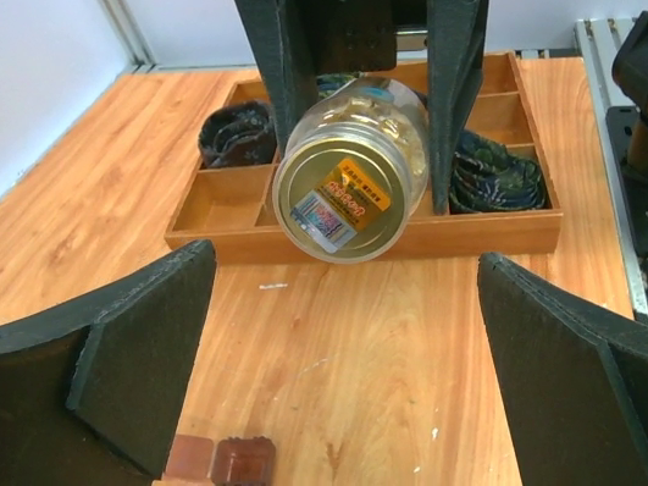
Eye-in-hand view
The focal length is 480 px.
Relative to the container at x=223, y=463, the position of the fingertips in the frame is higher.
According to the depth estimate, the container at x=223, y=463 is 31.1 centimeters from the camera.
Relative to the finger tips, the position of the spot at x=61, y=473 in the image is lower.
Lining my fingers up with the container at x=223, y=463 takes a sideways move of 8.0 centimeters to the left.
